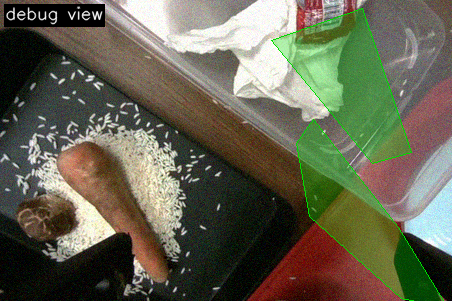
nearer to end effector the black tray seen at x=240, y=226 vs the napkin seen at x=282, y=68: the napkin
